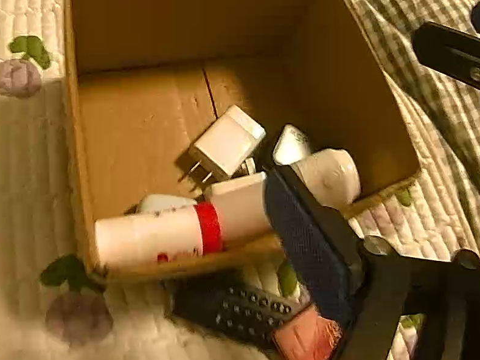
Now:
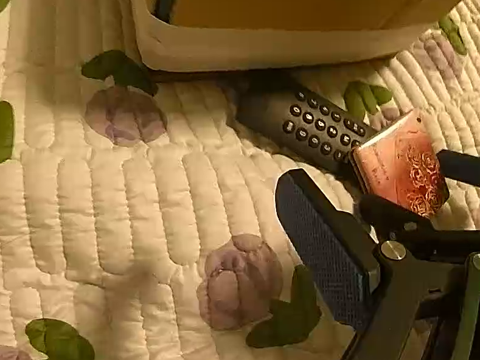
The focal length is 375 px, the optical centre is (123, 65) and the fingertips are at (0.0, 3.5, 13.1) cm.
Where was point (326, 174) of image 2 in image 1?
[251, 348]
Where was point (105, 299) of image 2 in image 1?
out of view
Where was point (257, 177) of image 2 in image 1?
out of view
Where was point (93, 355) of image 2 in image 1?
out of view
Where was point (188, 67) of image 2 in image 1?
[132, 281]
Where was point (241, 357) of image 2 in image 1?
out of view
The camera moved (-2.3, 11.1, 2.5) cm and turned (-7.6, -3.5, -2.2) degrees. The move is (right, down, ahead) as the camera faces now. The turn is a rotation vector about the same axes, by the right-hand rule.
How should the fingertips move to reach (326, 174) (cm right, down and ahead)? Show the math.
In image 1: (251, 348)
Lens distortion: too large to triangulate
Depth by eye ≈ 18.8 cm
Right of the camera ≈ 11.8 cm
Down from the camera ≈ 6.3 cm
From the fingertips = (right, down, depth) - fingertips = (11.8, 6.3, 18.8) - (0.0, 3.5, 13.1) = (11.8, 2.8, 5.7) cm
Between the fingers? no
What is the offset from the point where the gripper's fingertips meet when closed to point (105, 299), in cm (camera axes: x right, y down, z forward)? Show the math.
In image 1: out of view, so can't triangulate
Depth by eye ≈ 14.3 cm
Right of the camera ≈ -0.8 cm
Down from the camera ≈ 10.4 cm
From the fingertips = (right, down, depth) - fingertips = (-0.8, 10.4, 14.3) - (0.0, 3.5, 13.1) = (-0.8, 6.9, 1.2) cm
Between the fingers? no
